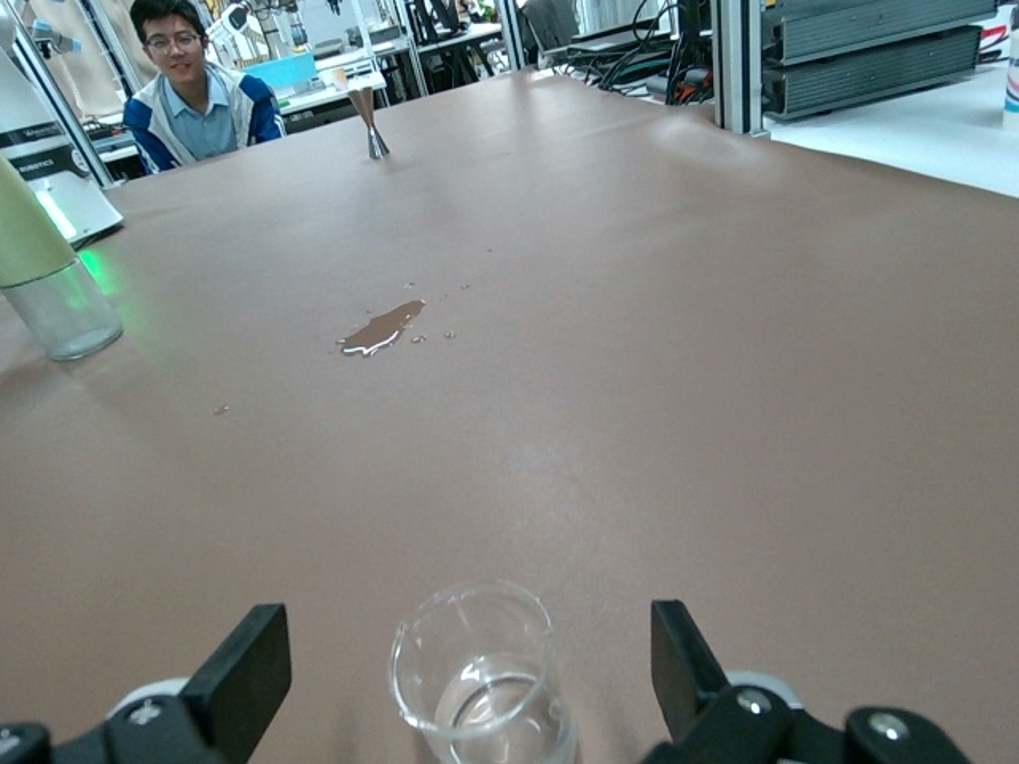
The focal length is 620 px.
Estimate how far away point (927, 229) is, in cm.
44.8
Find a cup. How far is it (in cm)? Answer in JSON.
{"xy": [472, 661], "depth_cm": 24.0}
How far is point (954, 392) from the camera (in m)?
0.303
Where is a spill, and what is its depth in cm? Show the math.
Position in the image: (384, 330)
Opposite edges: (345, 352), (422, 308)
Apparent size = sqrt((422 - 345)**2 + (352 - 308)**2) = 89 px
True size ~ 7.6 cm
Distance = focal length * true size / apparent size = 620 * 7.6 / 89 = 52.9 cm
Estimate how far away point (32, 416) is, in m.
0.520
